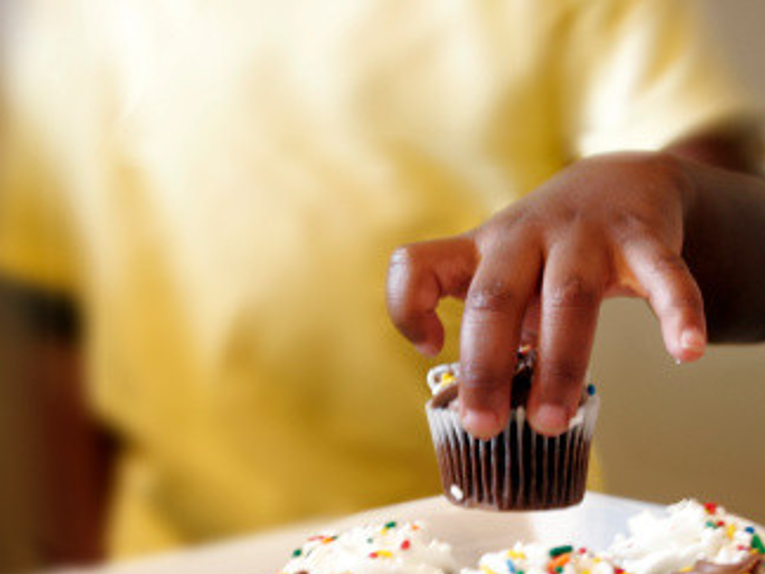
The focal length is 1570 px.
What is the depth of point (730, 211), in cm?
30.9
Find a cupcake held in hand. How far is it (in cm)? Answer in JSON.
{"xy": [511, 449], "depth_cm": 40.6}
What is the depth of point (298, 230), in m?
0.315
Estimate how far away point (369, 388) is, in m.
0.311
